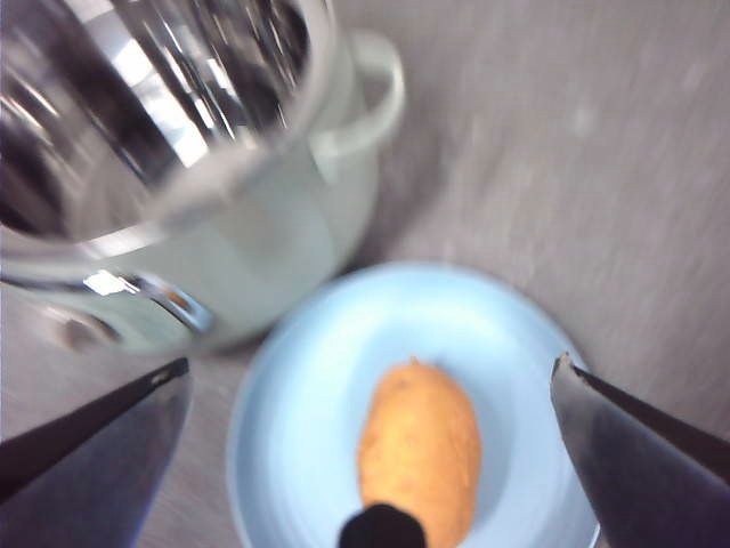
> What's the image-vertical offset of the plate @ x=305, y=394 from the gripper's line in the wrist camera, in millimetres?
112 millimeters down
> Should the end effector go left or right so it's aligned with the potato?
right
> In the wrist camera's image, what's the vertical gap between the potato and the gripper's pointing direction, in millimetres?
92 millimeters down
